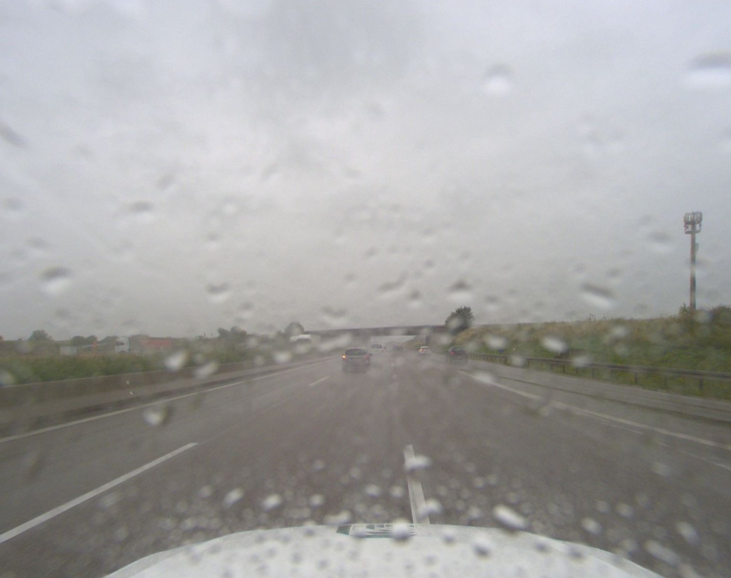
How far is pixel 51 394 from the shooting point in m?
11.3

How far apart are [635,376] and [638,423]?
14.6 meters

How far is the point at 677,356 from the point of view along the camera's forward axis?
23382 mm

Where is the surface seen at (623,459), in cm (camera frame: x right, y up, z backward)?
(332, -217, -586)

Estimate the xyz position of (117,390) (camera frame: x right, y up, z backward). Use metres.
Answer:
(-7.47, -3.03, -14.04)

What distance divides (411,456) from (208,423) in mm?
4995

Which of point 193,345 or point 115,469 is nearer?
point 115,469

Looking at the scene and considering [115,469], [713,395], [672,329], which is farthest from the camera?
[672,329]

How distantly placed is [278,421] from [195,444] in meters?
2.25

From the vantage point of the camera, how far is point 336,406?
11.6 m

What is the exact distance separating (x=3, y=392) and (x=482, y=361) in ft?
125

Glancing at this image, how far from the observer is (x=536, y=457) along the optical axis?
6082 mm

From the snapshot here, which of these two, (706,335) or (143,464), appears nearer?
(143,464)

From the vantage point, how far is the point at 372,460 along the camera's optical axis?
6.06 meters

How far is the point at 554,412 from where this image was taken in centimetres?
1005

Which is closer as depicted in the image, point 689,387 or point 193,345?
point 689,387

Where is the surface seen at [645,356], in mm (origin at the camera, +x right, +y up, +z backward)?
(15341, -3693, -25492)

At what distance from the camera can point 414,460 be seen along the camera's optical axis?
601 cm

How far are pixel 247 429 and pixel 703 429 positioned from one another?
8.24 meters

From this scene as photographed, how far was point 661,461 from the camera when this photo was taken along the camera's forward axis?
18.7 feet

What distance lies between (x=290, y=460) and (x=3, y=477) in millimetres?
3451

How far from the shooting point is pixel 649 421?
29.3 feet

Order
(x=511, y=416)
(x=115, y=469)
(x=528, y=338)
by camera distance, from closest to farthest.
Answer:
(x=115, y=469) < (x=511, y=416) < (x=528, y=338)
